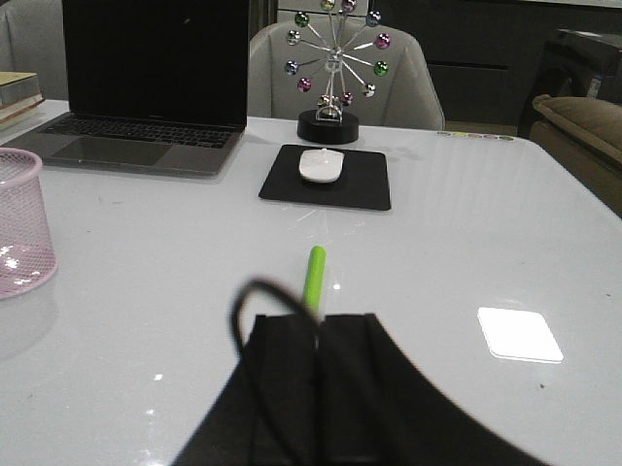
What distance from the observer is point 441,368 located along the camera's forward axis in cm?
35.0

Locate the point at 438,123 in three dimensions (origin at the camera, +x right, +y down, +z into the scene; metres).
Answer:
(0.248, -0.186, 0.909)

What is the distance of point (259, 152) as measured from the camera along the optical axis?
0.725 metres

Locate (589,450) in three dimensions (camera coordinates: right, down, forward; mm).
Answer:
(173, 141, 296)

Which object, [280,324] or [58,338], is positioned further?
[58,338]

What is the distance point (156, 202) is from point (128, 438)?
31.9 cm

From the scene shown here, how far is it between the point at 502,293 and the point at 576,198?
0.952ft

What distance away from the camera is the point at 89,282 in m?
0.416

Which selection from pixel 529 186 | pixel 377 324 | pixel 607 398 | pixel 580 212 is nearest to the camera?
pixel 377 324

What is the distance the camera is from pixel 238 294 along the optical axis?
406 millimetres

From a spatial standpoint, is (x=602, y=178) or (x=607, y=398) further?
(x=602, y=178)

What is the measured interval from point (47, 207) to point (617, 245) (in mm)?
632

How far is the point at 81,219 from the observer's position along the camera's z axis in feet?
1.672

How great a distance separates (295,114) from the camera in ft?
3.404

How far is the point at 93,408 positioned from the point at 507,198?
0.534 meters

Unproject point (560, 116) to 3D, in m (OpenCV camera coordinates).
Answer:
(0.768, -0.323, 1.470)

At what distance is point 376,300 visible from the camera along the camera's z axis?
0.418m

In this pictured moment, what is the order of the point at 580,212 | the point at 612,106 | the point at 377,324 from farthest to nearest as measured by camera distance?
the point at 612,106
the point at 580,212
the point at 377,324

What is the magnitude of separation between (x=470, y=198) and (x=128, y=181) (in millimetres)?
438

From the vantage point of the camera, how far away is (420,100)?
0.930 meters

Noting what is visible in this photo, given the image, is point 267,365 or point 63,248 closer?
point 267,365

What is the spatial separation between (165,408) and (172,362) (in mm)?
39

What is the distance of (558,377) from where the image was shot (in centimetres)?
35.0
